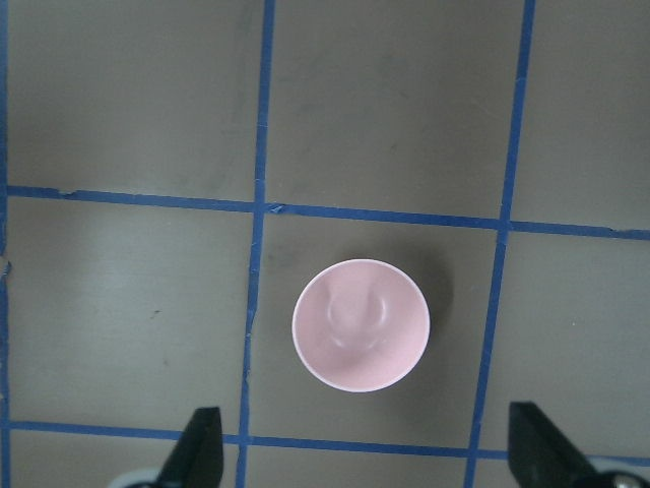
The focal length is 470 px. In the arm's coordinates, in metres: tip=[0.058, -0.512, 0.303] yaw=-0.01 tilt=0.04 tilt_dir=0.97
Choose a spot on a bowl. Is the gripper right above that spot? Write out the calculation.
Bowl: at (360, 327)
Going straight down, the gripper lands at: (335, 284)
Error right in the picture ~ 0.023 m
Error up in the picture ~ -0.045 m
Picture right, in the arm's axes = (cos(yaw), sin(yaw)) = (cos(-0.01), sin(-0.01)) = (1.000, -0.010)
Picture up, in the arm's axes = (-sin(yaw), cos(yaw)) = (0.010, 1.000)
Move = error right * picture right + error up * picture up = 0.023 * (1.000, -0.010) + (-0.045) * (0.010, 1.000) = (0.023, -0.045) m
Target = tip + move = (0.058, -0.512) + (0.023, -0.045) = (0.081, -0.557) m
Distance to move = sqrt(0.023**2 + (-0.045)**2) = 0.051 m
Lined up (within 0.02 m)? 0.051 >= 0.02, so no
